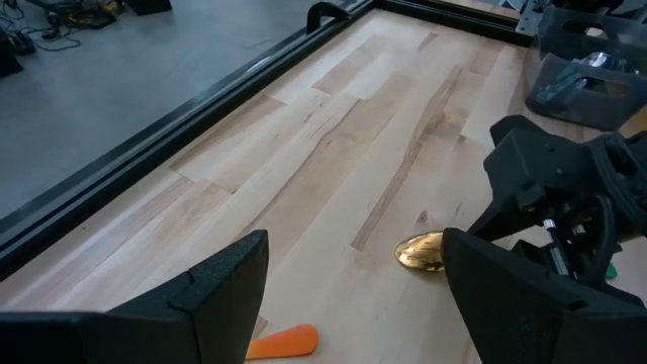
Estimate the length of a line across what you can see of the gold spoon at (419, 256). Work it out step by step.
True span ≈ 3.0 cm
Endpoints: (419, 236), (419, 269)
Apparent span = 269 - 236 = 33 px
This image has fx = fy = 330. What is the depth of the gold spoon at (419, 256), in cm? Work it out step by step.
Depth = focal length × true span / apparent span = 330 × 3.0 / 33 = 30.0 cm
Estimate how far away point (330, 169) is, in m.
0.374
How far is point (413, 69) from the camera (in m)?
0.531
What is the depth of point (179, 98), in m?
2.038
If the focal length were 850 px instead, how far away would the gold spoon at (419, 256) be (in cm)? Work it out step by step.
Depth = focal length × true span / apparent span = 850 × 3.0 / 33 = 77.3 cm
